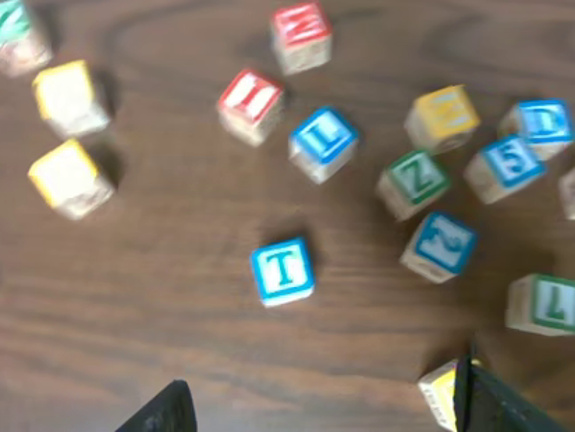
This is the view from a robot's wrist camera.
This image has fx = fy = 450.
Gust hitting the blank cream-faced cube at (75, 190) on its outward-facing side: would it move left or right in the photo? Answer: Right
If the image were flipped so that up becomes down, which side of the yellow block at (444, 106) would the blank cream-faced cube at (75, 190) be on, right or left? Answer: Left
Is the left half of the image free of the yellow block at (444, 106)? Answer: Yes
